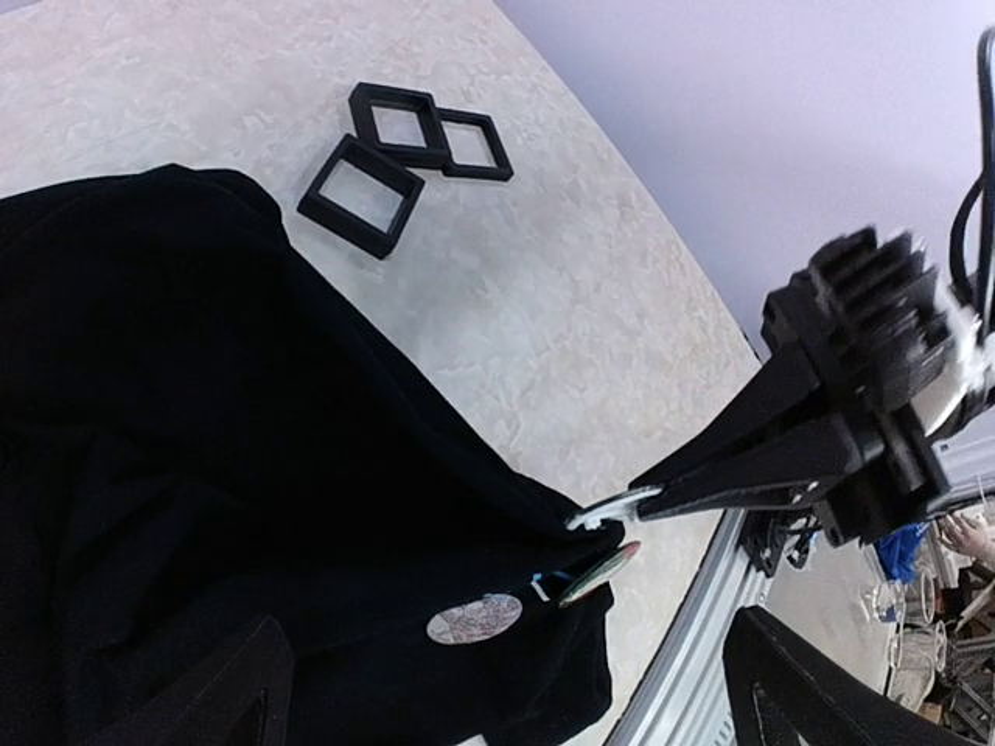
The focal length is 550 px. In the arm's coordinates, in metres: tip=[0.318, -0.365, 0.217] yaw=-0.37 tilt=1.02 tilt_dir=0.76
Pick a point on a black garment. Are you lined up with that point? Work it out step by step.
Black garment: at (226, 454)
Spot straight below the gripper: (297, 617)
Gap right in the image ~ -0.035 m
Gap up in the image ~ 0.073 m
Image right, in the arm's axes = (cos(yaw), sin(yaw)) = (cos(-0.37), sin(-0.37)) = (0.932, -0.362)
Image up, in the arm's axes = (-sin(yaw), cos(yaw)) = (0.362, 0.932)
Move = gap right * image right + gap up * image up = -0.035 * (0.932, -0.362) + 0.073 * (0.362, 0.932) = (-0.006, 0.081) m
Target = tip + move = (0.318, -0.365) + (-0.006, 0.081) = (0.312, -0.284) m
Length of the move = sqrt((-0.006)**2 + 0.081**2) = 0.081 m
Lined up (within 0.02 m)? 0.081 >= 0.02, so no
